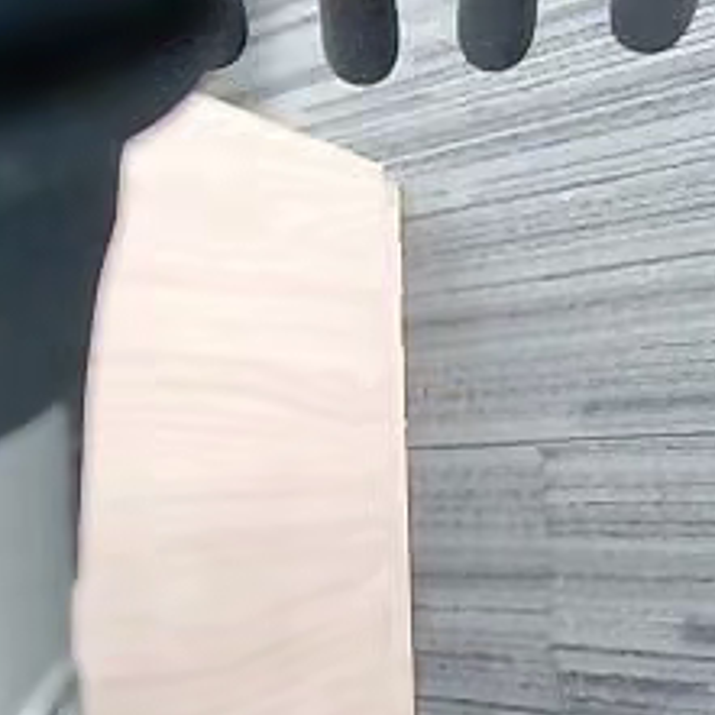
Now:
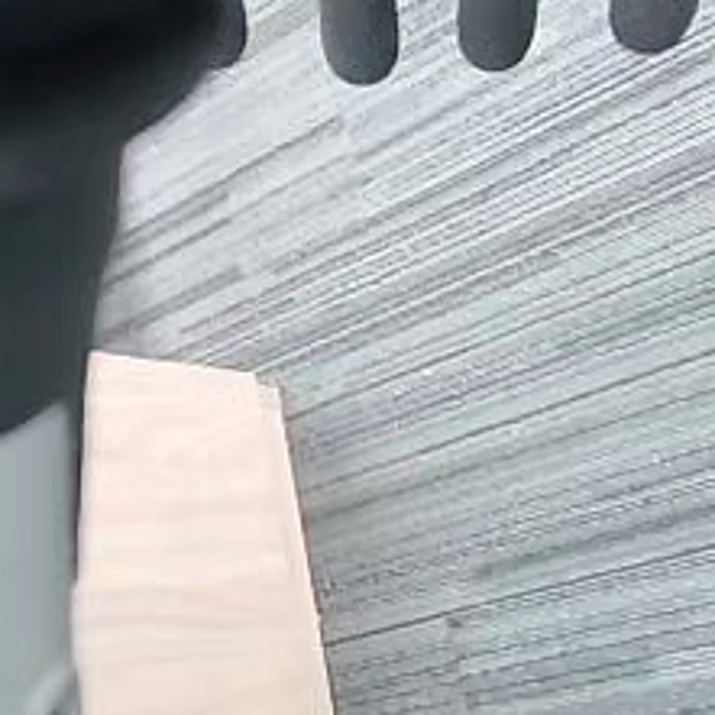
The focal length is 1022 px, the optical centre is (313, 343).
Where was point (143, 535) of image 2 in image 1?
[257, 314]
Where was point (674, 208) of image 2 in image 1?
out of view
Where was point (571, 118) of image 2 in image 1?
out of view
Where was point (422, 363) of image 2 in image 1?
[563, 181]
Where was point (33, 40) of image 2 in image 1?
on the gripper
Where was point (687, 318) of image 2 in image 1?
out of view
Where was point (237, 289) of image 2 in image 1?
hidden
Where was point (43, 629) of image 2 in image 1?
on the gripper
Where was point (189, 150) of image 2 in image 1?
out of view
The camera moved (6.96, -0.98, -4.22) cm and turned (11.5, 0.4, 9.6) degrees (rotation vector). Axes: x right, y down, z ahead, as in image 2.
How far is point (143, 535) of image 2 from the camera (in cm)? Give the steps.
Same point in image 1: (257, 314)
Lens distortion: small
Without the rotation = (257, 314) rotated by (-11.5, -0.4, -9.6) degrees = (262, 531)
Parallax in x = 262 − 143 = 119 px
Pixels from centre = 262 − 313 = -51 px
Depth = (focal length × move right − pixels from centre × move ahead) / parallax = (1022 × 6.96 − (-51) × (-4.22)) / 119 = (7113.12 − 215.22) / 119 = 6897.9 / 119 = 58.0 cm
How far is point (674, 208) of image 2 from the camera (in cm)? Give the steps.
Same point in image 1: out of view, so can't triangulate
Depth ≈ 62.0 cm
